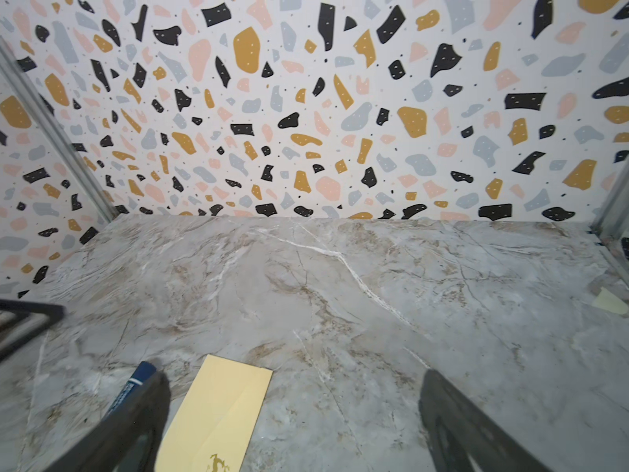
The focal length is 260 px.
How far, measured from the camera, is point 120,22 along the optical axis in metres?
0.482

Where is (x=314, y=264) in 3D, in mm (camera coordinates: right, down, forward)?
(-2, 51, 514)

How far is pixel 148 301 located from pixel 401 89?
1.940 feet

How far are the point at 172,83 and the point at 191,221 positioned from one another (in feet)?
1.010

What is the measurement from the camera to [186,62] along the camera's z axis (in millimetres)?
505

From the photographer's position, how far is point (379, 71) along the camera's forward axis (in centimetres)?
45.3

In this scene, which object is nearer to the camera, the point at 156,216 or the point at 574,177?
the point at 574,177

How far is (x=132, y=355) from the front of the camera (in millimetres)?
412

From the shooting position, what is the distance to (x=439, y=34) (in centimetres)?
40.9

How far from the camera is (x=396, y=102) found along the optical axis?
0.476 metres

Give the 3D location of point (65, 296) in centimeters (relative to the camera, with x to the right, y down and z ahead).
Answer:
(-53.9, 12.3, 53.7)

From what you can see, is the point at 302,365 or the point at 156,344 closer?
the point at 302,365

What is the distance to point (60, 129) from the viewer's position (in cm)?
65.3

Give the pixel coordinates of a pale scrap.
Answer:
(611, 302)

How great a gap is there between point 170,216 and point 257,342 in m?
0.499

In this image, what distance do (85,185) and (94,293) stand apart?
37.3 centimetres

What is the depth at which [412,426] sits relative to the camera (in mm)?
306

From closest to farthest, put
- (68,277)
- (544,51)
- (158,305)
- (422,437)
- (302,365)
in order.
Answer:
(422,437)
(302,365)
(544,51)
(158,305)
(68,277)

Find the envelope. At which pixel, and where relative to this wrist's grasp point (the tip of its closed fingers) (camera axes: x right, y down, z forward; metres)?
(218, 408), offset (-0.117, 0.160, 0.243)
